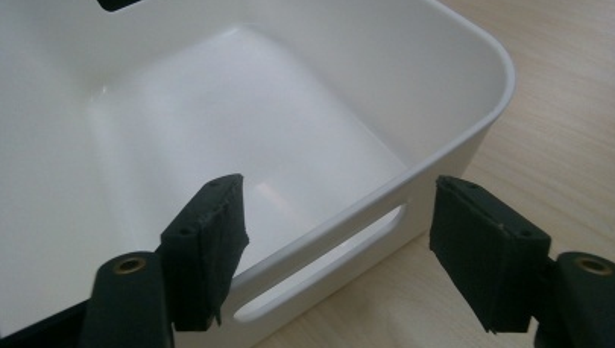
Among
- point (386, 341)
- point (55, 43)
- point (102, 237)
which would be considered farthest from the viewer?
point (55, 43)

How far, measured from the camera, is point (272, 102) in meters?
0.26

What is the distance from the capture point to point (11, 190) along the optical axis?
6.49 inches

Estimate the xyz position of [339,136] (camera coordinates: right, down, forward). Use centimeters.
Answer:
(2.3, -2.7, 23.5)

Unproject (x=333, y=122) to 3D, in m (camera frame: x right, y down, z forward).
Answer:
(0.019, -0.038, 0.242)

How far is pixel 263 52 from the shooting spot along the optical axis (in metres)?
0.29

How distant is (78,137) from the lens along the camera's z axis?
241 millimetres

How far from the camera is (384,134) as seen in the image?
0.742 feet

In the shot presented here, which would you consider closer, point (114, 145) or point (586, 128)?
point (586, 128)

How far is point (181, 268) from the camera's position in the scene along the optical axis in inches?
2.63

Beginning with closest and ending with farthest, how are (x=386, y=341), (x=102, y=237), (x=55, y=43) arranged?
(x=386, y=341) → (x=102, y=237) → (x=55, y=43)

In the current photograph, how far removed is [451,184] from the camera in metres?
0.09

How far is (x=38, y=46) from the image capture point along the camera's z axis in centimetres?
24.7

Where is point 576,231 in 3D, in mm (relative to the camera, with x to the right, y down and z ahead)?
(144, 31, 174)

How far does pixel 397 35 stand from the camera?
0.629 feet

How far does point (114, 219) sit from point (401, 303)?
0.18 meters

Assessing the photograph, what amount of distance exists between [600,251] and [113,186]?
0.30 metres

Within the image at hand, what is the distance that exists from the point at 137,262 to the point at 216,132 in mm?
194

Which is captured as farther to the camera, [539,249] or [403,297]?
[403,297]

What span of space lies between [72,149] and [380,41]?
21.8 centimetres

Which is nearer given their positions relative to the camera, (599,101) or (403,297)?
(403,297)

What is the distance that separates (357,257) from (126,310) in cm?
11.1
